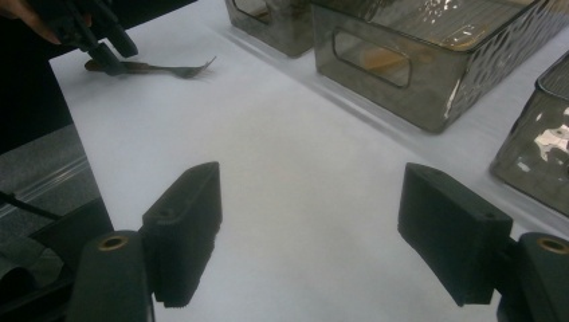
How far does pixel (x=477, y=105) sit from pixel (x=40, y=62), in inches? It's about 53.5 in.
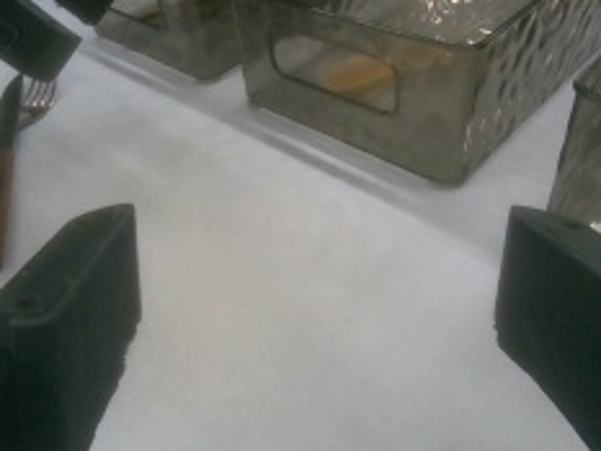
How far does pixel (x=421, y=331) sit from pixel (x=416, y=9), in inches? It's about 11.6 in.
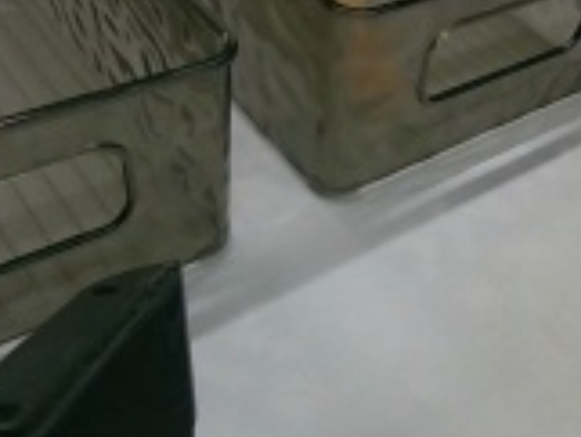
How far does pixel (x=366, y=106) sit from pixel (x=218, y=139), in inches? It's about 2.1 in.
